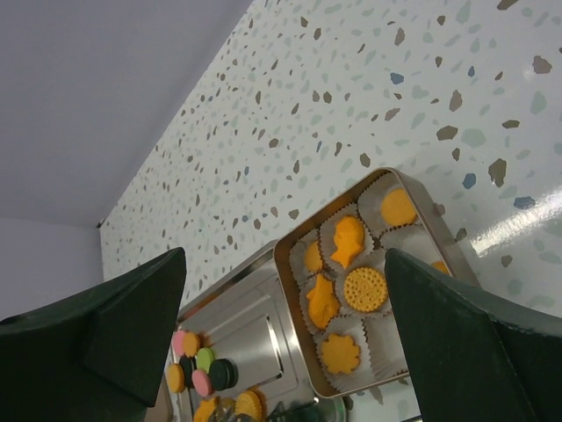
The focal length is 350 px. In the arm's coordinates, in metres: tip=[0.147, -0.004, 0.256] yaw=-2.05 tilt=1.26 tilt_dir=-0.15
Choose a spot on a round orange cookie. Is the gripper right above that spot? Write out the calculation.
Round orange cookie: at (365, 292)
Spot straight below the gripper: (471, 282)
Offset right in the image ≈ -0.101 m
Offset up in the image ≈ -0.007 m
Image right, in the arm's axes = (cos(yaw), sin(yaw)) = (cos(-2.05), sin(-2.05)) = (-0.461, -0.887)
Image up, in the arm's axes = (-sin(yaw), cos(yaw)) = (0.887, -0.461)
Move = offset right * image right + offset up * image up = -0.101 * (-0.461, -0.887) + (-0.007) * (0.887, -0.461) = (0.040, 0.093) m
New position = tip + move = (0.147, -0.004) + (0.040, 0.093) = (0.187, 0.089) m
Length of the move = sqrt(0.040^2 + 0.093^2) = 0.101 m
Lined up (within 0.02 m)? 0.101 >= 0.02, so no
